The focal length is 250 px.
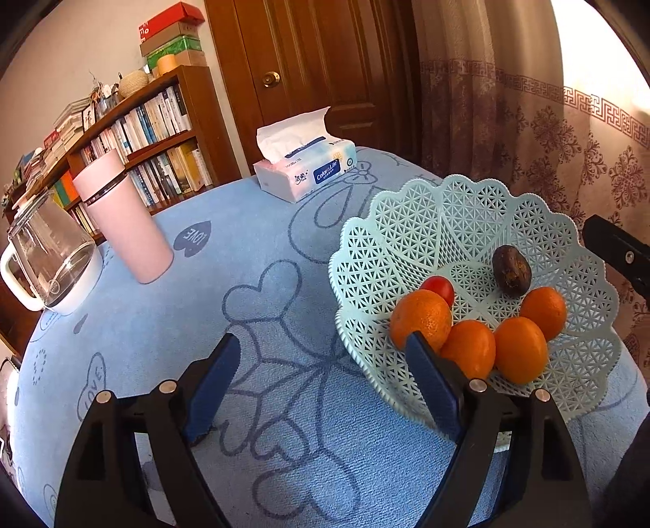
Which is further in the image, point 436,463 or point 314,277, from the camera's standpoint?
point 314,277

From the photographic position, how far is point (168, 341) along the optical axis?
188 millimetres

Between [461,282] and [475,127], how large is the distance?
25.54 inches

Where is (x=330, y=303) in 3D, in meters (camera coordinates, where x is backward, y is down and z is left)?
(-0.193, 0.028, -0.006)

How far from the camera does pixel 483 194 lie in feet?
0.62

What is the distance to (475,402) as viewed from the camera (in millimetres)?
60

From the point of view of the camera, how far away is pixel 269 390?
149 mm

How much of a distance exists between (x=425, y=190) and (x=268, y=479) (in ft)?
0.81

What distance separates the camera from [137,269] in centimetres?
24.1

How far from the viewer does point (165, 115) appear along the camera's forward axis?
71.3 cm

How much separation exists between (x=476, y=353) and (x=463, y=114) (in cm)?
74.4

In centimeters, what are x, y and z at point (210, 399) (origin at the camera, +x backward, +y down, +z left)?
(-7.5, 4.8, 4.1)

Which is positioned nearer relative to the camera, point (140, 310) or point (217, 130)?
point (140, 310)

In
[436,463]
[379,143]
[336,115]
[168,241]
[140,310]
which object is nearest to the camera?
[436,463]

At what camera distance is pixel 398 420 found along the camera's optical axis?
0.12 m

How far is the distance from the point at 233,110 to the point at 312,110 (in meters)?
0.34

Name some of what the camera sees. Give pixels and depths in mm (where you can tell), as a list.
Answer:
- mint lattice fruit basket (410, 211): 202 mm
- dark brown passion fruit (511, 270): 146 mm
- pink tumbler (122, 219): 202 mm
- small red tomato (439, 286)
- bookshelf (135, 121): 696 mm
- glass kettle (48, 260)

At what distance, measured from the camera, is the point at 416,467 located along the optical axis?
98 millimetres
